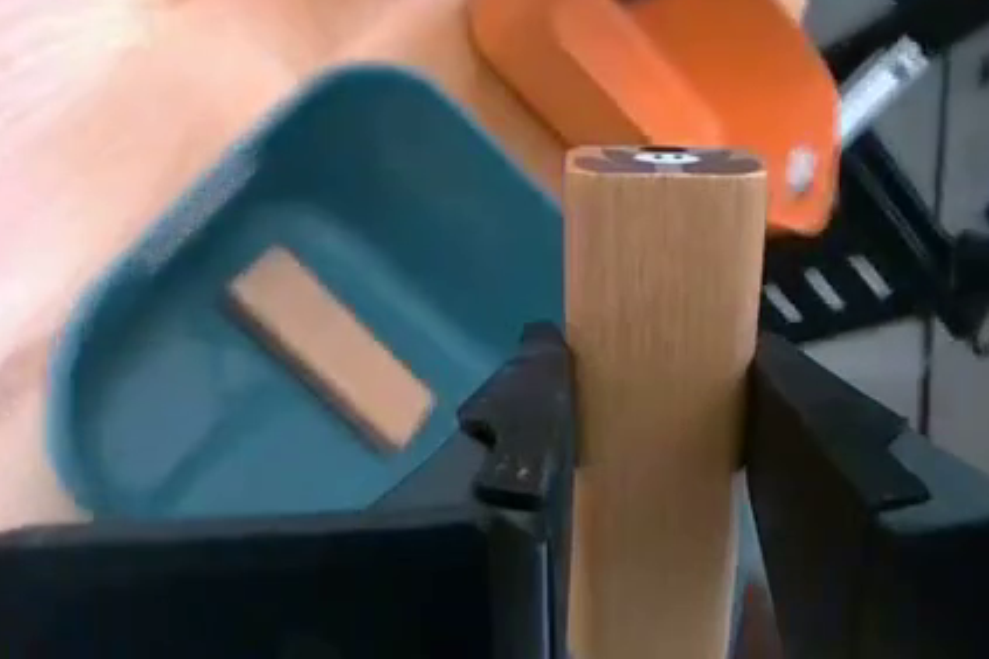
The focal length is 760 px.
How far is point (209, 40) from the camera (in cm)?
27.4
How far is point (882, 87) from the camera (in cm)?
50.1
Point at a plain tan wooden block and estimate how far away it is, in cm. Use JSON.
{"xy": [302, 321], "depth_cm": 24.7}
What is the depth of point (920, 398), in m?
2.290
